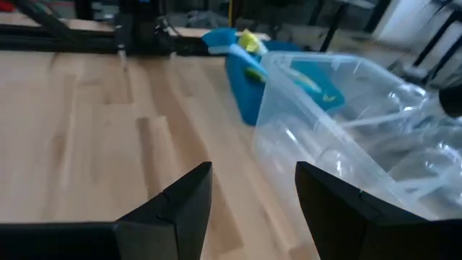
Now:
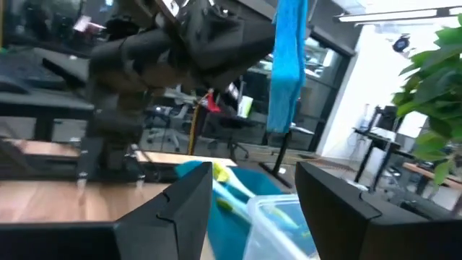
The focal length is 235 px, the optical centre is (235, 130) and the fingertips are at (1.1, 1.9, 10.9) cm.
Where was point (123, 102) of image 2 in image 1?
out of view
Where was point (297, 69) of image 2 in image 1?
out of view
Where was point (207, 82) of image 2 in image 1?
out of view
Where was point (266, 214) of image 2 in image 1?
[287, 75]
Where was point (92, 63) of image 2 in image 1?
out of view
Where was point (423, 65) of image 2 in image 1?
out of view
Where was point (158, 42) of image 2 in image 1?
out of view
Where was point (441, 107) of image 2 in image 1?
out of view
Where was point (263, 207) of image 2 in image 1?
[279, 65]
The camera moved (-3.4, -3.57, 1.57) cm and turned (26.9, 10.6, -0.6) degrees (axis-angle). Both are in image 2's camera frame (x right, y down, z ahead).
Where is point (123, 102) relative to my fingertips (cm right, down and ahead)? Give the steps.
Same point in image 1: out of view, so can't triangulate
Estimated depth ≈ 30.1 cm
Right of the camera ≈ -14.5 cm
Down from the camera ≈ -3.6 cm
From the fingertips = (right, down, depth) - fingertips = (-14.5, -3.6, 30.1) - (1.1, 1.9, 10.9) = (-15.6, -5.5, 19.2) cm
Between the fingers? no
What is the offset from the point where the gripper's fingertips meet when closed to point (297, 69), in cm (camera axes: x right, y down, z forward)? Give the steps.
Same point in image 1: out of view, so can't triangulate
Estimated depth ≈ 13.9 cm
Right of the camera = (x - centre x) * depth / focal length = (297 - 235) * 13.9 / 235 = 3.7 cm
Down from the camera = (y - centre y) * depth / focal length = (69 - 130) * 13.9 / 235 = -3.6 cm
From the fingertips = (right, down, depth) - fingertips = (3.7, -3.6, 13.9) - (1.1, 1.9, 10.9) = (2.6, -5.5, 3.0) cm
Between the fingers? no
